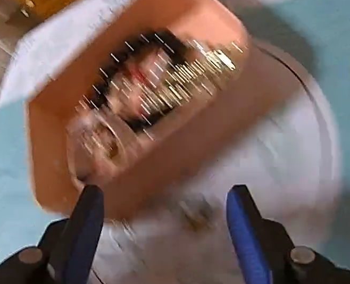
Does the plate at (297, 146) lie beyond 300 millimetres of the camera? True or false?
False.
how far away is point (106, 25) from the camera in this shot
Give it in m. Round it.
About 0.24 metres.
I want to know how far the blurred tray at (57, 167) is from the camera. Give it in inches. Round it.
About 10 inches.
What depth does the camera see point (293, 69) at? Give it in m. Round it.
About 0.19 metres.
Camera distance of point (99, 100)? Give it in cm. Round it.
About 25 centimetres.
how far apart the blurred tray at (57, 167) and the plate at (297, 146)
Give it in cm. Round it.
About 18 centimetres.
